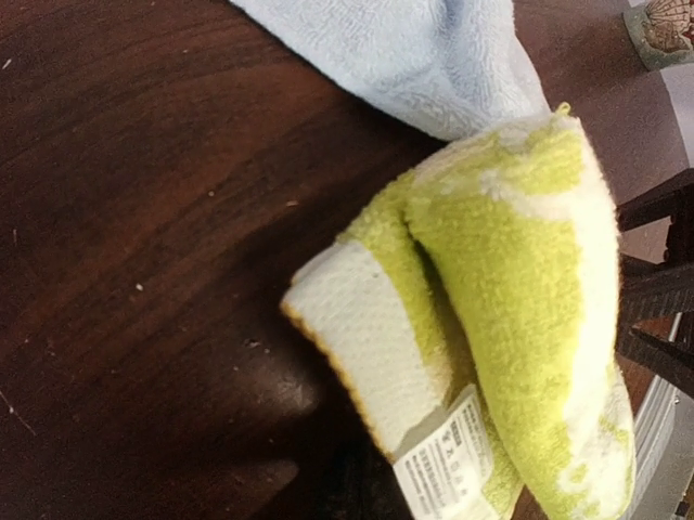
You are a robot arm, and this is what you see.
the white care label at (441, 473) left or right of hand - Right.
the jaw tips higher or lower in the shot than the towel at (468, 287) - Lower.
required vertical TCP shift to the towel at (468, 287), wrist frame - Up 5.5 centimetres.
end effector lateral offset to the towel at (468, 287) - Right 2.1 centimetres.
